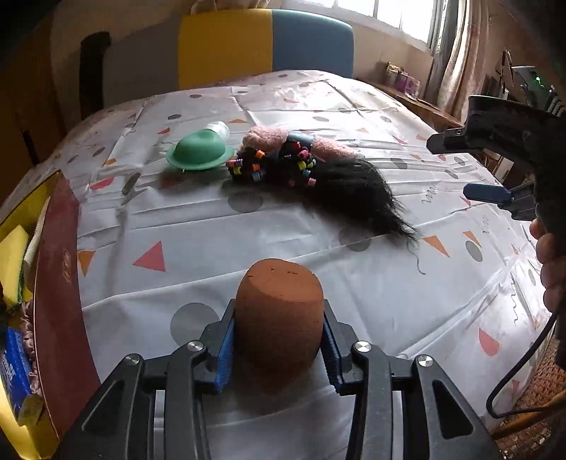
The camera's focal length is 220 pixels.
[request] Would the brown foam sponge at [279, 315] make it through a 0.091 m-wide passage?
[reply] yep
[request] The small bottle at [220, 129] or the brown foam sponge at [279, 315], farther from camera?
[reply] the small bottle
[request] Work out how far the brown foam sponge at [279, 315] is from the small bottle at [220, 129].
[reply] 0.223 m
